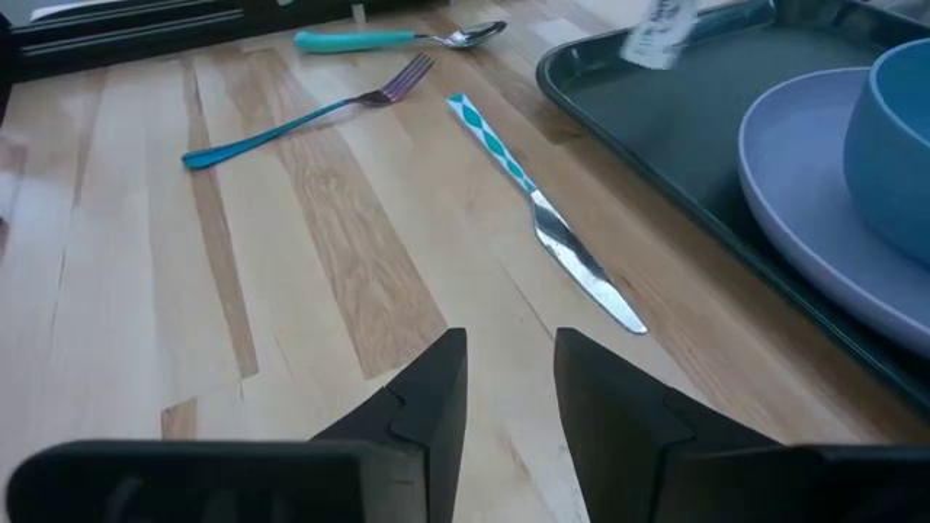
Is the knife @ [547, 218] leftward or rightward of the gripper?
right

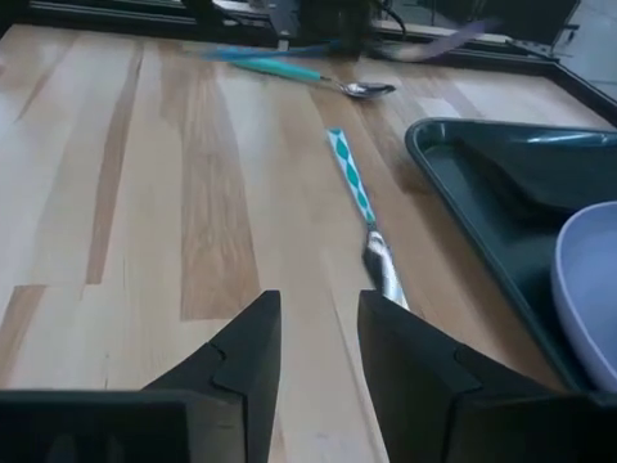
Is the knife @ [364, 207] leftward or rightward of the gripper?
right

